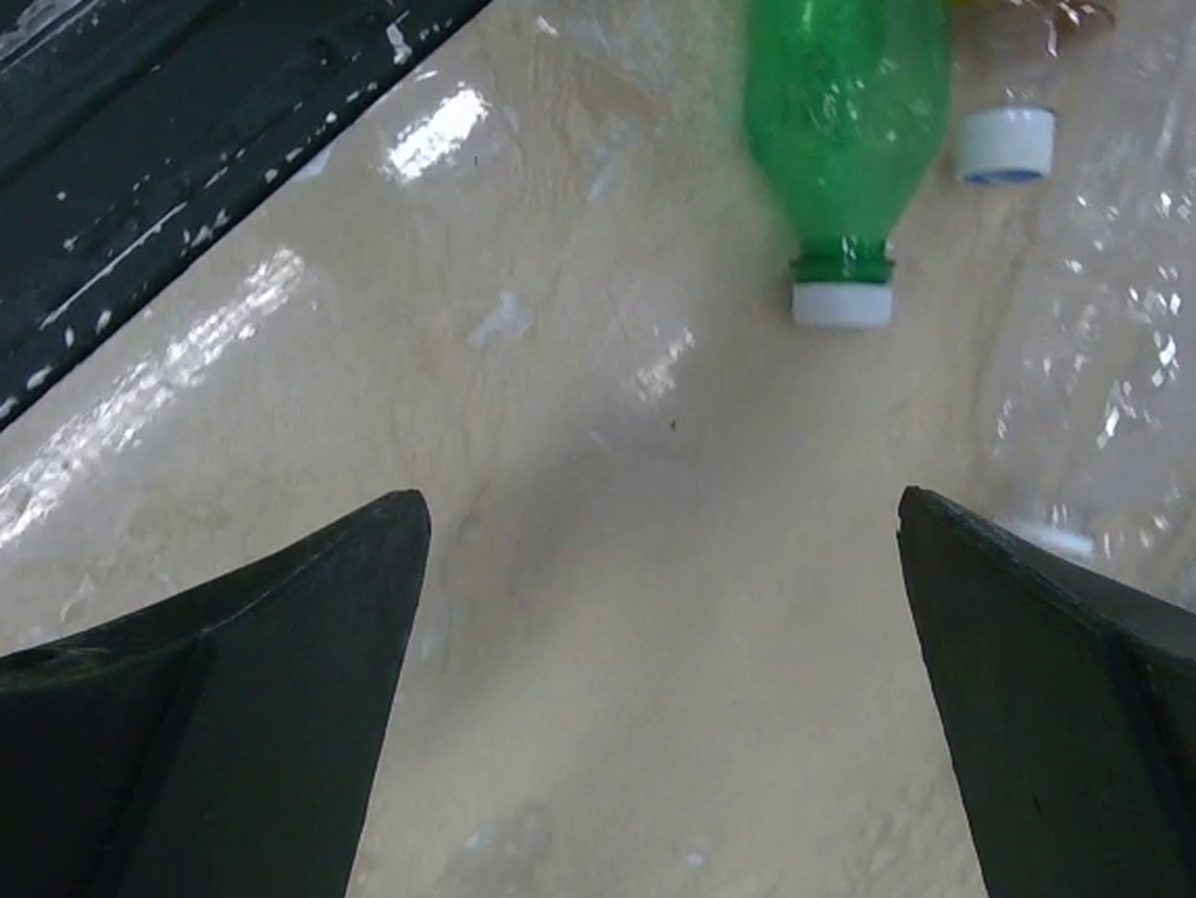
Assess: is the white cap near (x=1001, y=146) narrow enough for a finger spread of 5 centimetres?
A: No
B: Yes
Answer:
B
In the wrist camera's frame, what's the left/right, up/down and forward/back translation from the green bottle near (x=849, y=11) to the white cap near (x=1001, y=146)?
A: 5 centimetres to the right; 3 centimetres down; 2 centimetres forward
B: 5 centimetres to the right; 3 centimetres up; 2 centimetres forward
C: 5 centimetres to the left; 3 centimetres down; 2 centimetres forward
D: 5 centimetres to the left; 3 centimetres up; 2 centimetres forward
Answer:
A
